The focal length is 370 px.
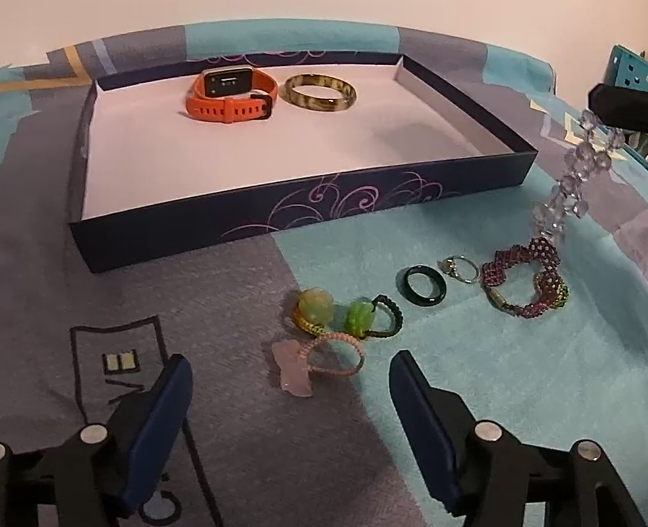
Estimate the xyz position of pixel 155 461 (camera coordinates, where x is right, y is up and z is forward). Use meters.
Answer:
(-0.040, -0.048, 0.074)

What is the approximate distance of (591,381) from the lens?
15.0 cm

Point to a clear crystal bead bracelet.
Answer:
(571, 176)

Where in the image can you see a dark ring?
(426,286)

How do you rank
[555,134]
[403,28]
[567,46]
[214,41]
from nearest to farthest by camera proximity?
[214,41] < [555,134] < [403,28] < [567,46]

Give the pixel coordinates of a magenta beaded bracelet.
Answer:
(526, 279)

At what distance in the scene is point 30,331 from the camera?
4.82 inches

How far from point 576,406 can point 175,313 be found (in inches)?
7.53

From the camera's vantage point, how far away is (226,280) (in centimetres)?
16.0

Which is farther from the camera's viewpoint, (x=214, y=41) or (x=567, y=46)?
(x=567, y=46)

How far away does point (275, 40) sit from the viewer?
1.108ft

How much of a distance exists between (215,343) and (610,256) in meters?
0.275

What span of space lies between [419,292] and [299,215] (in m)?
0.069

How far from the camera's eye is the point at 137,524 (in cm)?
8.7

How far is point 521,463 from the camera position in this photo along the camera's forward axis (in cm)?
6.3

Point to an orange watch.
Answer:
[234, 94]

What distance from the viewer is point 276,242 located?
180 millimetres

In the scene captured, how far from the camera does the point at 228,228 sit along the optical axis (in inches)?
6.57

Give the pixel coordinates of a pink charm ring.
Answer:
(317, 364)

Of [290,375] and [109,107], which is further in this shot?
[109,107]

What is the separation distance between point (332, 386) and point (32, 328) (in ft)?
0.431

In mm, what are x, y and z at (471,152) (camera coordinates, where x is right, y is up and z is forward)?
(120, 88, 275)

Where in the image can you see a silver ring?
(459, 268)
